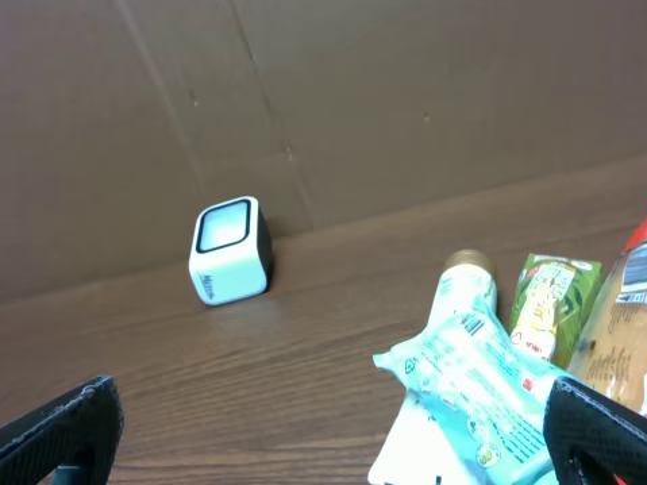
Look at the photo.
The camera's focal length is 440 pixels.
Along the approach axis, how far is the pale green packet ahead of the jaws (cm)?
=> 11.2
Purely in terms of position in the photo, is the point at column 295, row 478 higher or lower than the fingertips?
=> lower
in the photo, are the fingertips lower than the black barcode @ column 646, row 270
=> yes
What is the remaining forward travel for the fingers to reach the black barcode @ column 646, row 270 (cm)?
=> 18.7
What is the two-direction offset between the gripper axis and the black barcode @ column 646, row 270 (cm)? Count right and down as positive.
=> 21.1, 6.9
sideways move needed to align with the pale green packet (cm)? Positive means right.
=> 8.0
